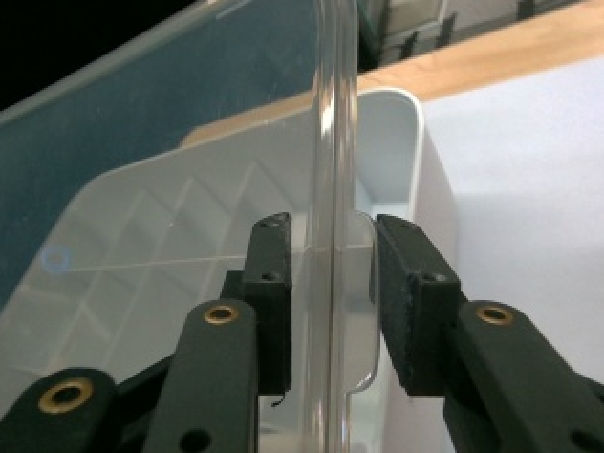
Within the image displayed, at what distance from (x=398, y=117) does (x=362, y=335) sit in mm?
144

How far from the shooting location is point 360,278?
93mm

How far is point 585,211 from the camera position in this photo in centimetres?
19.7

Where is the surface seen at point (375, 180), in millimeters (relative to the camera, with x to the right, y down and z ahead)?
(44, -27, 247)

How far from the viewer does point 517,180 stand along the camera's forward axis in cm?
22.6

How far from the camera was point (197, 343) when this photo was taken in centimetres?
6.3

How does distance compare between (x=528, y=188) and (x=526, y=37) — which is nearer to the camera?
(x=528, y=188)

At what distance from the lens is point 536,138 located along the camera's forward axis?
0.234 meters

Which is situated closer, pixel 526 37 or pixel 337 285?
pixel 337 285

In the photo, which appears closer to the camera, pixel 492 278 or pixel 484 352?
pixel 484 352

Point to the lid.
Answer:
(333, 111)

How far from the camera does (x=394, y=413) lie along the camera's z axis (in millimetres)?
125

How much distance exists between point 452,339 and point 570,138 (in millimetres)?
203

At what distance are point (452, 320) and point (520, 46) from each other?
0.310 metres

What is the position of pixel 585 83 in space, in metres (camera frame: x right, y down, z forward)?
(0.162, -0.082, 0.236)

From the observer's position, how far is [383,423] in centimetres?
11.7

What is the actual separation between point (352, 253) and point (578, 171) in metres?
0.175

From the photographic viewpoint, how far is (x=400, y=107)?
19.9 centimetres
